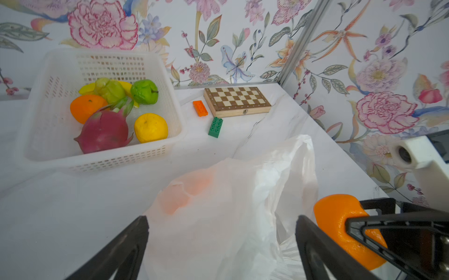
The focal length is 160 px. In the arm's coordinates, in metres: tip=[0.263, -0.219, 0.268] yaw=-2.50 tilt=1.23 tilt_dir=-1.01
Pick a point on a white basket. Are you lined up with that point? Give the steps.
White basket: pixel (47, 148)
Going straight down, the gripper lands at: (187, 271)
Error right in the picture ≈ -0.272 m
Error up in the picture ≈ 0.150 m
Picture right, in the arm's axes = (cos(yaw), sin(yaw)) = (cos(-2.50), sin(-2.50)) = (-0.801, -0.598)
Picture up, in the arm's axes = (-sin(yaw), cos(yaw)) = (0.598, -0.801)
Move = error right · picture right + error up · picture up = -0.272 · (-0.801, -0.598) + 0.150 · (0.598, -0.801) = (0.308, 0.043) m
New position = tip + move = (0.263, -0.219) + (0.308, 0.043) = (0.571, -0.176) m
Distance to move = √(0.308² + 0.043²) = 0.311 m
Lined up (within 0.02 m)? 0.311 ≥ 0.02, so no
